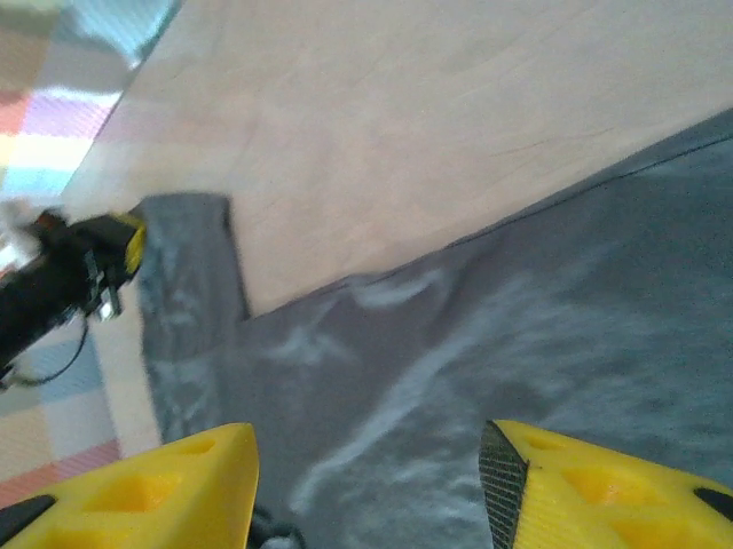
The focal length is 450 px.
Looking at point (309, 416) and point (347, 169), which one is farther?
point (309, 416)

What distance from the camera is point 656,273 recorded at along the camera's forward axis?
174mm

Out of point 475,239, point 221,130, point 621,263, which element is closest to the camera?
point 621,263

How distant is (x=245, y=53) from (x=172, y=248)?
21.0 centimetres

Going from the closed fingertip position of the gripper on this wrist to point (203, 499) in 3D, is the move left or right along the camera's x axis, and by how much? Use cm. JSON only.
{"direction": "left", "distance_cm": 2.4}

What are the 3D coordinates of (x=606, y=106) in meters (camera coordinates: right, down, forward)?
(0.098, -0.067, 0.177)

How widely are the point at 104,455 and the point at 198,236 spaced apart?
51.3 cm

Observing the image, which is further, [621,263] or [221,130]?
[221,130]

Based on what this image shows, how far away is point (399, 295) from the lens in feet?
0.839

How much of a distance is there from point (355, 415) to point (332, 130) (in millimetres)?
183

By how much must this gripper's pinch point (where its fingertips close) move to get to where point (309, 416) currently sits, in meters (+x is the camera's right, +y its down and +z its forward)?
(-0.039, 0.068, 0.236)

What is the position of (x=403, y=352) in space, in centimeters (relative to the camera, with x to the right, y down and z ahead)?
(2.4, 4.4, 25.6)

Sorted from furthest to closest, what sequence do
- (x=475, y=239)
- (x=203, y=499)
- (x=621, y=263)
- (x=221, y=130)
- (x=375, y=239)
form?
(x=221, y=130) > (x=375, y=239) > (x=475, y=239) > (x=621, y=263) > (x=203, y=499)

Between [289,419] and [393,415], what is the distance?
0.361 ft

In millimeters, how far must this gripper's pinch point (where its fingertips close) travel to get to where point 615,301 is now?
140

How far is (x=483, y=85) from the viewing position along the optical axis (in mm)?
210

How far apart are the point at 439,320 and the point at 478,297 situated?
2.5 cm

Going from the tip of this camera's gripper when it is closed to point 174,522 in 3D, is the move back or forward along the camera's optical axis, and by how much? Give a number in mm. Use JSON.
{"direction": "back", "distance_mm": 36}

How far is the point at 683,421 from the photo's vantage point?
174 millimetres

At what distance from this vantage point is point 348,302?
28.8 centimetres

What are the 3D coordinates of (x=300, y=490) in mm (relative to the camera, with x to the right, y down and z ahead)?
(-46, 162, 339)

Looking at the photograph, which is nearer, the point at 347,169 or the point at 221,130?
the point at 347,169

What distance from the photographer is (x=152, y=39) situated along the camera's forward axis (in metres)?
0.419

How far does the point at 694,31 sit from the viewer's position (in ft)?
0.512

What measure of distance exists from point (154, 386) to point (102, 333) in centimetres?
19.0

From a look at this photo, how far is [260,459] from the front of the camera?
0.382m

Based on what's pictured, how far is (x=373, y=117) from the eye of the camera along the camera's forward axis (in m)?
0.257
